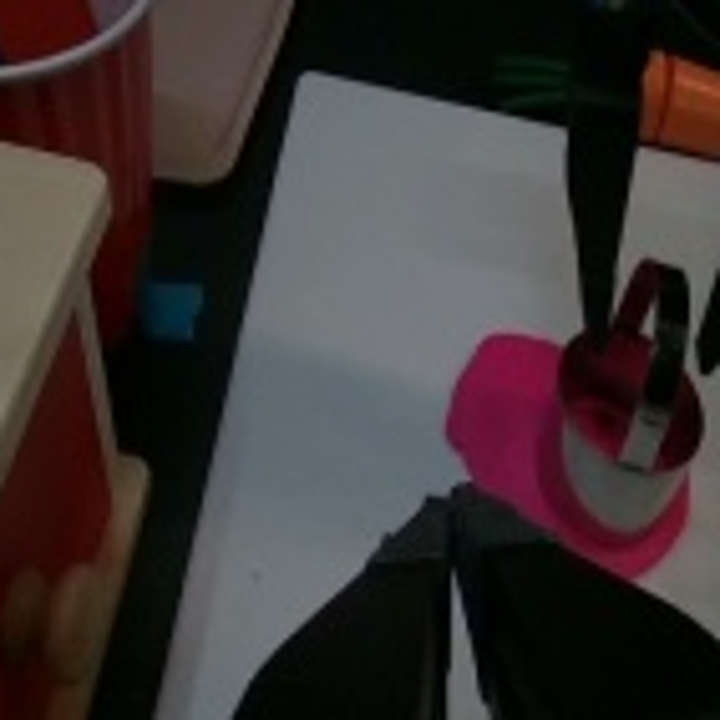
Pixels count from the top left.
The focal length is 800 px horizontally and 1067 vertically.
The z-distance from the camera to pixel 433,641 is 3.8 in.
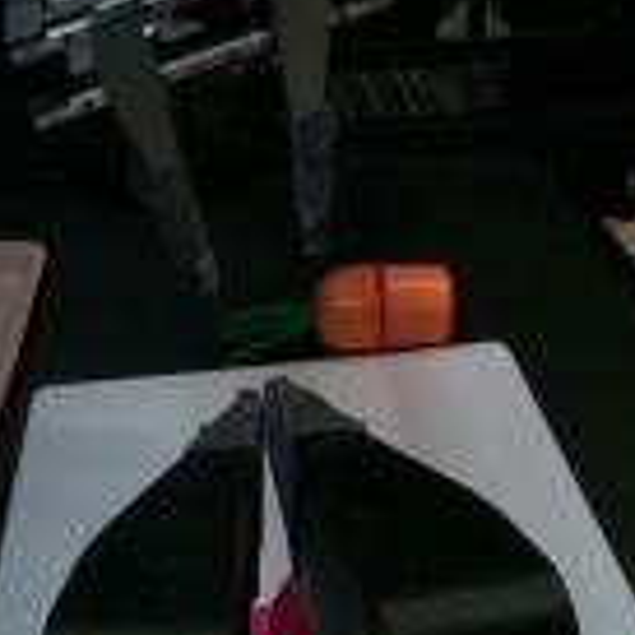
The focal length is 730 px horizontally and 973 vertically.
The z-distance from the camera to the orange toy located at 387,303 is 16.1 in.
